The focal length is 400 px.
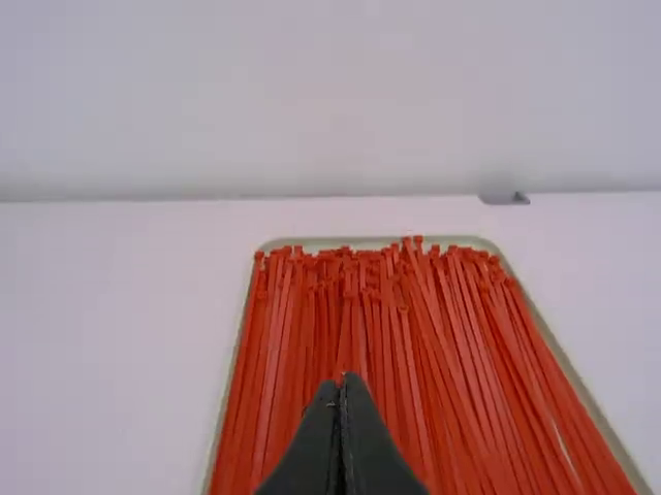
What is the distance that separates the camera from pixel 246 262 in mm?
430

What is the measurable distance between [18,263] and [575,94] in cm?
69.3

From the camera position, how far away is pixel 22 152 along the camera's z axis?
528mm

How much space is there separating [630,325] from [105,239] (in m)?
0.548

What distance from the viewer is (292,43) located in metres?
0.475

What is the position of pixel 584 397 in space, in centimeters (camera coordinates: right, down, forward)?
(18.2, 10.9, 29.6)

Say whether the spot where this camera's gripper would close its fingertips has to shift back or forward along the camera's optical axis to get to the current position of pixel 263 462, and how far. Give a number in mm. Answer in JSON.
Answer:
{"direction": "forward", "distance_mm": 152}

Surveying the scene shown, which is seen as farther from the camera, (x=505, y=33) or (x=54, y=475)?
(x=505, y=33)

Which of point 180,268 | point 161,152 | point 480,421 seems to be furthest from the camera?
point 161,152

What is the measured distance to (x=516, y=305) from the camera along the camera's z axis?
36.6 cm

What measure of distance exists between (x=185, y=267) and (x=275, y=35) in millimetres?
288

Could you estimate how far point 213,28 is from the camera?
0.462 m

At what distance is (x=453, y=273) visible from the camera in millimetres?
401

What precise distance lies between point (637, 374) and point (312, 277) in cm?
27.9

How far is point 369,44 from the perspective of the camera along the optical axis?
48.0cm

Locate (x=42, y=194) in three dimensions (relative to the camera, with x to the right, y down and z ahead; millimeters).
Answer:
(-418, -81, 562)

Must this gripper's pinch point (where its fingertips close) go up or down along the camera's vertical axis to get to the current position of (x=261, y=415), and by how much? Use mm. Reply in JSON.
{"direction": "down", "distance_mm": 77}

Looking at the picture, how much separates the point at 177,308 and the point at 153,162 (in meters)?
0.269

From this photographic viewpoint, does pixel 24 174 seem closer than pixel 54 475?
No

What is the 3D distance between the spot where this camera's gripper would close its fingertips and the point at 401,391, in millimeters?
209

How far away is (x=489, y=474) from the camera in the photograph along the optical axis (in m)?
0.242

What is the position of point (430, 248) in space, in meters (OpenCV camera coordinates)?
(0.101, -0.004, 0.448)

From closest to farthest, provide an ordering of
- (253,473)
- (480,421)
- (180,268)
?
(253,473) → (480,421) → (180,268)

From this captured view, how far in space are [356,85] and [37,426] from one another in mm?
463

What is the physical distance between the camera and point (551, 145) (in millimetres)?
556

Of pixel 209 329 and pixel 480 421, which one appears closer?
pixel 480 421

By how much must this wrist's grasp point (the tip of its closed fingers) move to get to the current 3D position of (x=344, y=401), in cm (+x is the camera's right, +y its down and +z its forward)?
(0.0, -0.5, -1.7)
